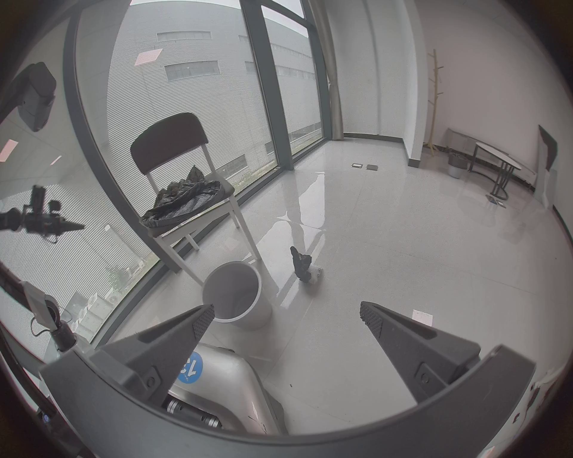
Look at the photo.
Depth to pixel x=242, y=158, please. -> 128.1 cm
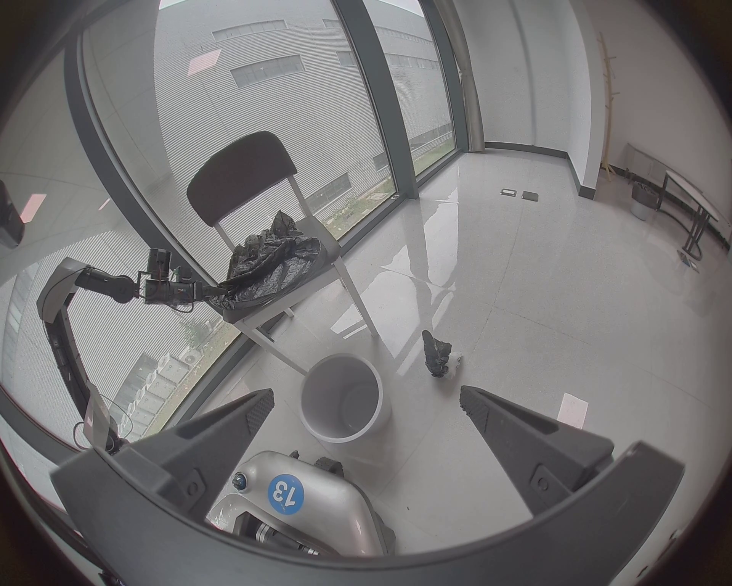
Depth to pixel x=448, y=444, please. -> 47.3 cm
